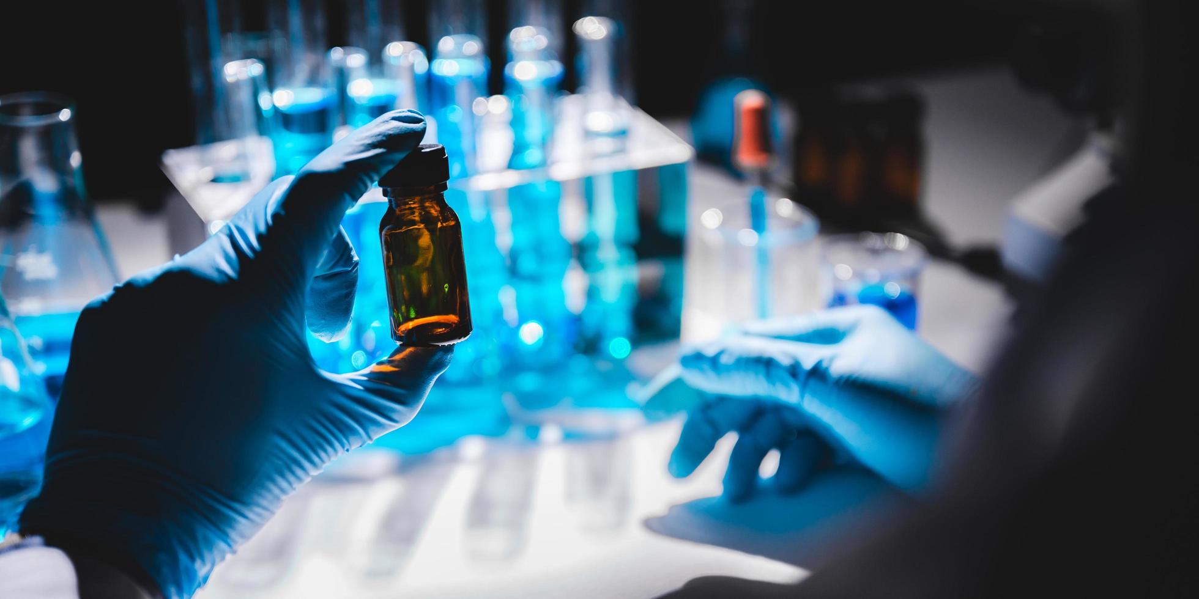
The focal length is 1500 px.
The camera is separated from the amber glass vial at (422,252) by 47.5 centimetres.
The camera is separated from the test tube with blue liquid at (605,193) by 65.7 centimetres.
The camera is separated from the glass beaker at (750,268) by 69.4 centimetres.
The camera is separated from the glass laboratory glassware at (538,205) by 64.5 centimetres.
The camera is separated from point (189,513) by 45.8 centimetres.
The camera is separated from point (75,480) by 45.3 centimetres.
